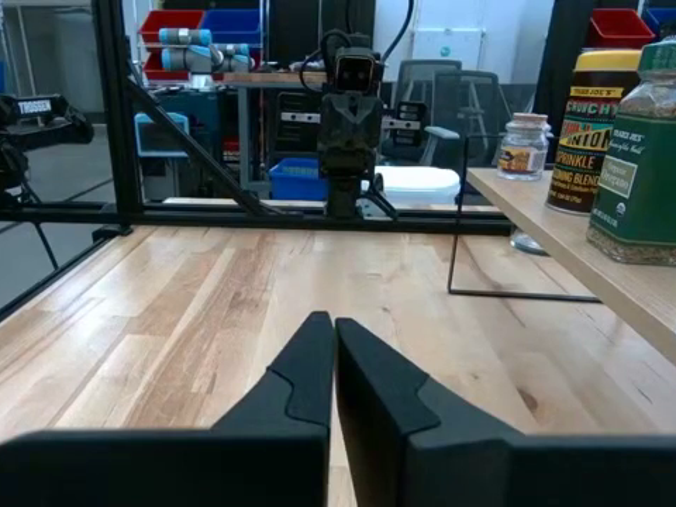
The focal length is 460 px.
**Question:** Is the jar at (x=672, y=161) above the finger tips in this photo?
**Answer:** yes

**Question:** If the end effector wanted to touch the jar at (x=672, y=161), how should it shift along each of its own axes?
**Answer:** right by 172 millimetres; up by 23 millimetres; forward by 124 millimetres

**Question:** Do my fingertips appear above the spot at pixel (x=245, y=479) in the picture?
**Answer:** yes

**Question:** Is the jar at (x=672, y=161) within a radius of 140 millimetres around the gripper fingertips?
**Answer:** no

